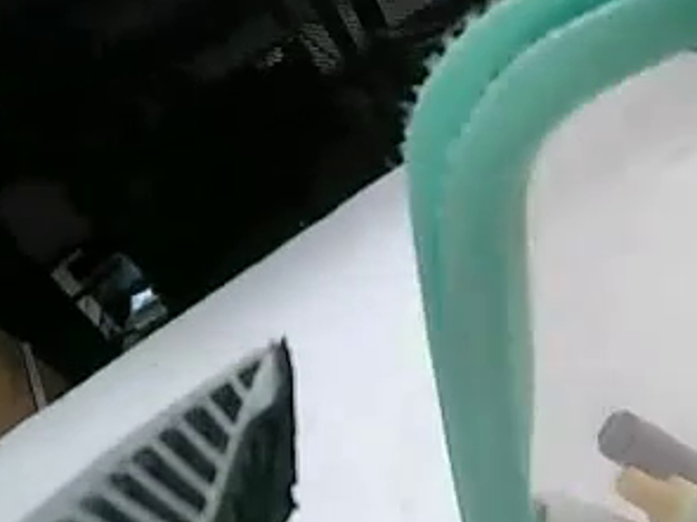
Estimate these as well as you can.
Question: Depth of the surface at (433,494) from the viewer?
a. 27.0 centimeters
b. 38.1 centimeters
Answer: b

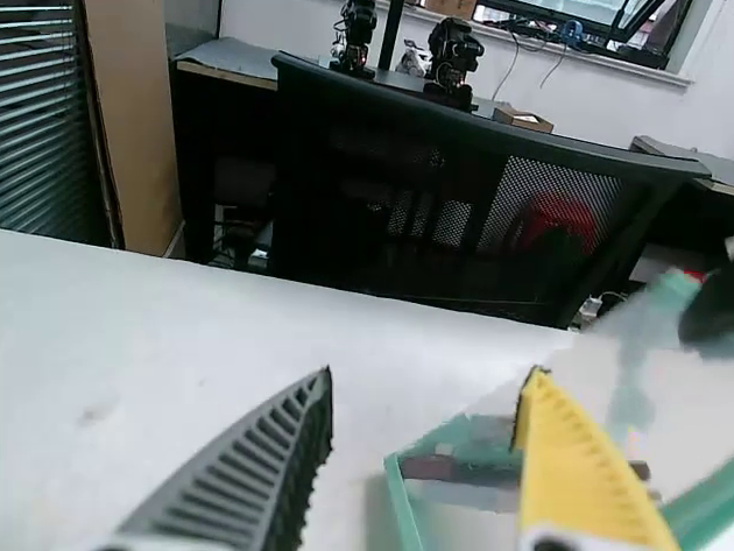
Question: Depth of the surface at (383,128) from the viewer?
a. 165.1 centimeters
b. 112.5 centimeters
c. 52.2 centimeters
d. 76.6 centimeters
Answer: c

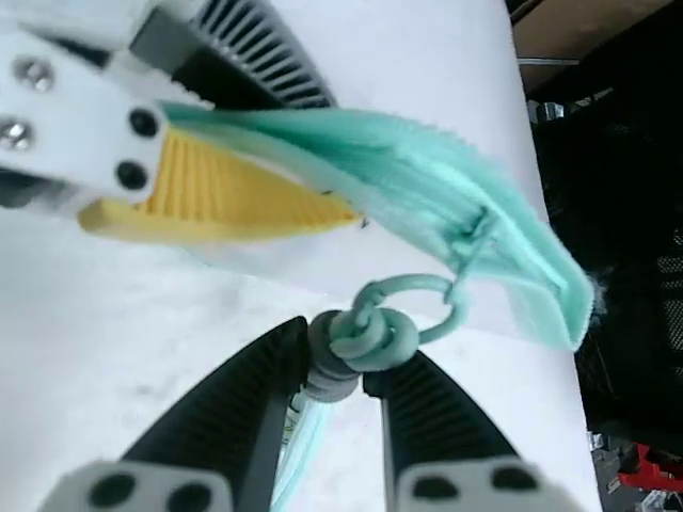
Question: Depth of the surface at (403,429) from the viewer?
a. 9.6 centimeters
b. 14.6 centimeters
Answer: a

